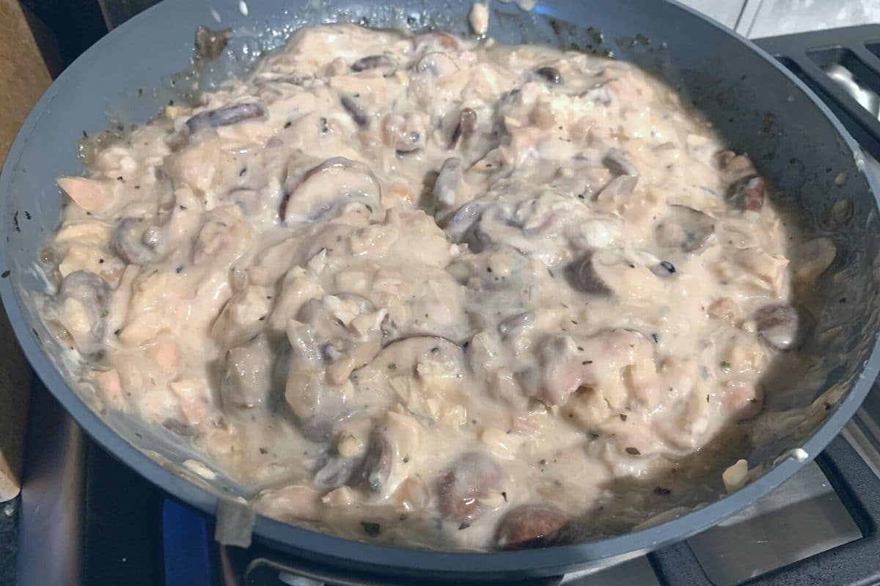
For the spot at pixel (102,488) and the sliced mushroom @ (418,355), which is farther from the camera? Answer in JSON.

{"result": "spot at pixel (102,488)"}

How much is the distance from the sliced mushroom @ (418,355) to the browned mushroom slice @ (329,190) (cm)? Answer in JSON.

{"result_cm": 8.0}

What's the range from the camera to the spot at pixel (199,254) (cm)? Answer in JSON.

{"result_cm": 35.1}

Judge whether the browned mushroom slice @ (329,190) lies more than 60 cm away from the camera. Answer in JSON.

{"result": false}

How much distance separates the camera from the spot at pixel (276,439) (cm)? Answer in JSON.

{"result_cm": 32.6}

